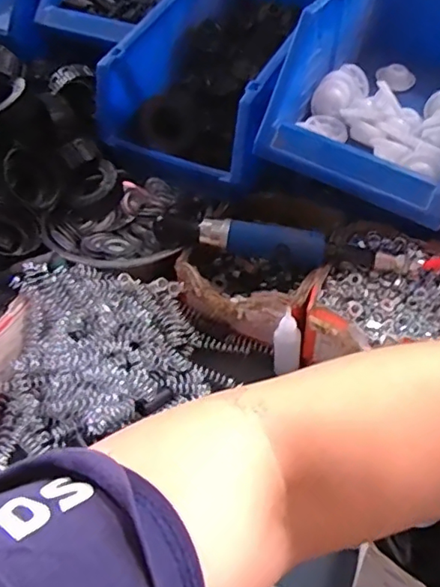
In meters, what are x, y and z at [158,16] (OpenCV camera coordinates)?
(-0.073, -0.337, 0.634)

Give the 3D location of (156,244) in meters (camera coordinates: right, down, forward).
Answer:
(-0.064, -0.053, 0.569)

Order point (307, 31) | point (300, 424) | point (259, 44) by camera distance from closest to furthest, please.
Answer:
1. point (300, 424)
2. point (307, 31)
3. point (259, 44)

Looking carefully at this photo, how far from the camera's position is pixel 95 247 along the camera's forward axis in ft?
1.90

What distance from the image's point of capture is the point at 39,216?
58.3 cm

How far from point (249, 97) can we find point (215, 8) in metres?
0.27

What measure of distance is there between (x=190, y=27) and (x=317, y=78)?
22.1 cm

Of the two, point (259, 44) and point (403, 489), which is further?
point (259, 44)

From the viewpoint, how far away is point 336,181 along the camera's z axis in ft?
1.63

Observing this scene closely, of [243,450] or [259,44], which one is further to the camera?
[259,44]

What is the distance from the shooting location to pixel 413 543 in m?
0.36

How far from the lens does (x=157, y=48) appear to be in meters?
0.65

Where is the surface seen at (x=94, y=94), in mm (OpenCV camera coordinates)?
(-145, -234, 628)

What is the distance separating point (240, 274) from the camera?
0.57m

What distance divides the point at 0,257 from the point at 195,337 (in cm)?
19.5

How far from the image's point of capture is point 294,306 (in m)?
0.49

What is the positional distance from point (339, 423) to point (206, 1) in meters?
0.65

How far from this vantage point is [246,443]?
0.24m

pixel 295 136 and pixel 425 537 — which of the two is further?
pixel 295 136

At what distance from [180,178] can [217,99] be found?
12.4 cm

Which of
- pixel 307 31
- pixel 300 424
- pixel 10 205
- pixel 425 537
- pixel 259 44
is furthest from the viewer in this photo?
pixel 259 44

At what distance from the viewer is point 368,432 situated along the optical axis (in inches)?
9.28

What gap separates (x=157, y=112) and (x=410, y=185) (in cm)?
32.0
